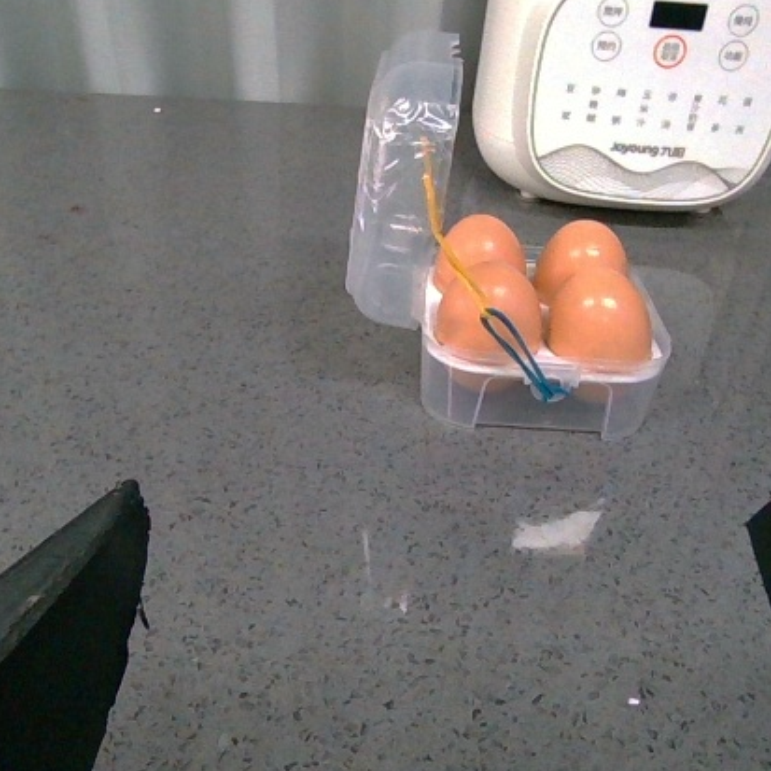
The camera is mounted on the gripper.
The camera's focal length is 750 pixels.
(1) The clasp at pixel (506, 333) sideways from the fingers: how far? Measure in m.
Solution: 0.037m to the right
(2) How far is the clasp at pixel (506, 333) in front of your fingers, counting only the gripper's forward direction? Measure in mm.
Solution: 168mm
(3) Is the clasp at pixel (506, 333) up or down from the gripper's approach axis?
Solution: down
